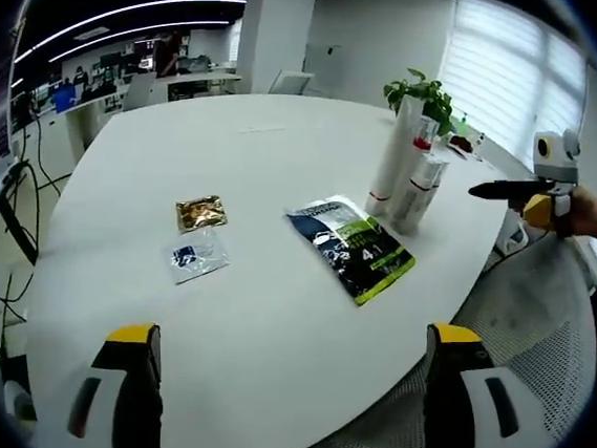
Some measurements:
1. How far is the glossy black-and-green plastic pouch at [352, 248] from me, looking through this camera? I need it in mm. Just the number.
268
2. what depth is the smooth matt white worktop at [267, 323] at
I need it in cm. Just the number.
18.4
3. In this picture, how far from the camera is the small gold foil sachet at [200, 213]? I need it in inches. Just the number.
10.9
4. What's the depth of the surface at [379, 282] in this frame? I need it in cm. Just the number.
23.6
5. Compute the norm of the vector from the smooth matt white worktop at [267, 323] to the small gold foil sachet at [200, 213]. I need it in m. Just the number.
0.173
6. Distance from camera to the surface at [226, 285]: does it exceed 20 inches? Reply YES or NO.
NO.
